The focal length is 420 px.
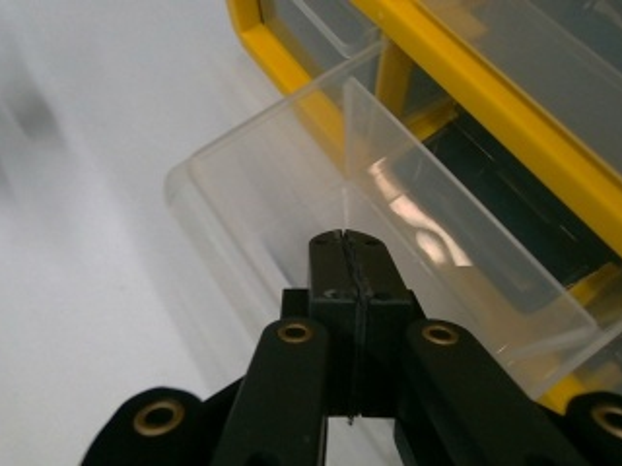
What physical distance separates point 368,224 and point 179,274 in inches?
4.32

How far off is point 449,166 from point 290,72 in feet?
0.360

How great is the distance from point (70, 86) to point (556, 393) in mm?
340

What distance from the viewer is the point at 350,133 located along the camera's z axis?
0.608 ft

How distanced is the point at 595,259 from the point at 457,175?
0.251ft

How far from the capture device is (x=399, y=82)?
7.18 inches

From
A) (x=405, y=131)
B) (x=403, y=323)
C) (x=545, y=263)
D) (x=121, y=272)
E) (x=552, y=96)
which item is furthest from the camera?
(x=121, y=272)

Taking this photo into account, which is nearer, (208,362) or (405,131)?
(405,131)

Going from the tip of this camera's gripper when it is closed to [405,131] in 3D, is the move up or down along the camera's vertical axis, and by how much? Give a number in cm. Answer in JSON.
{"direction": "up", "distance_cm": 4.1}

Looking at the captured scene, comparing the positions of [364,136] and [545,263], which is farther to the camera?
[545,263]

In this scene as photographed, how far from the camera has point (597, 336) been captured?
0.373 feet

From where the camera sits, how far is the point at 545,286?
128 mm

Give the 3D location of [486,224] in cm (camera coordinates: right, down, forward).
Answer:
(5.6, -0.3, 13.6)

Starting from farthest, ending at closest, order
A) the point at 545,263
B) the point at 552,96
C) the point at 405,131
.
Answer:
the point at 545,263 → the point at 405,131 → the point at 552,96

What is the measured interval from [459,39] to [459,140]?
0.360ft

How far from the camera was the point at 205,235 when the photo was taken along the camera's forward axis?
132 millimetres

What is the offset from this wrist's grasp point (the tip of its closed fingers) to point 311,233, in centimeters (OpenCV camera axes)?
(-0.6, -0.6, 12.7)

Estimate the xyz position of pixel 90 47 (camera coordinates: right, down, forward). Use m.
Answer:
(-0.162, -0.136, 0.303)

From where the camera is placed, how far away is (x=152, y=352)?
219mm

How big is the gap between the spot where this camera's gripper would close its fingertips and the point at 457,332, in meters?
0.047

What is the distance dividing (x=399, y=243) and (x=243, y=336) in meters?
0.098

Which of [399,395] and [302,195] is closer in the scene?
[399,395]

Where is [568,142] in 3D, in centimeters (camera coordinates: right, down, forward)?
(7.1, -2.5, 11.7)

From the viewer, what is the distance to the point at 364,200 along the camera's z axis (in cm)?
24.6

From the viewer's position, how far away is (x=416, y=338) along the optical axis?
6.9cm

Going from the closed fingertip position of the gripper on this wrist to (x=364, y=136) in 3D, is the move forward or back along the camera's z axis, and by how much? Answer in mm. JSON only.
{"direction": "forward", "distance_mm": 64}

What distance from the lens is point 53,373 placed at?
8.54 inches
